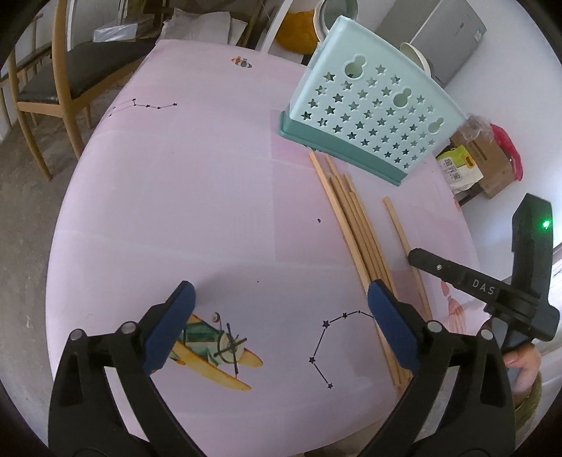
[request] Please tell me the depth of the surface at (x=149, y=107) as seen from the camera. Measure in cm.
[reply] 17.0
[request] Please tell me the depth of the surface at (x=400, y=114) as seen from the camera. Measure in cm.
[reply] 18.1
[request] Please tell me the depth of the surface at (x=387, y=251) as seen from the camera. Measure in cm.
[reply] 19.8
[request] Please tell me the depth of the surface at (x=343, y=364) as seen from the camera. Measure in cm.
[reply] 12.6
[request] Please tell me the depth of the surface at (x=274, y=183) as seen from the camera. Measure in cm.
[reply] 18.2
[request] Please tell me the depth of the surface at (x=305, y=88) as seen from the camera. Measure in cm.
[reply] 17.5
